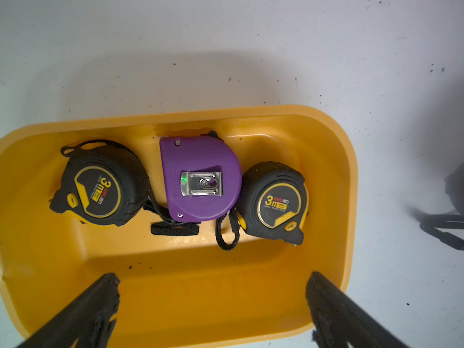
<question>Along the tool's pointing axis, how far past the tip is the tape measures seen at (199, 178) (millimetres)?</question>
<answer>77 mm</answer>
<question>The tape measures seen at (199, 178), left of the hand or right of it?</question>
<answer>left</answer>
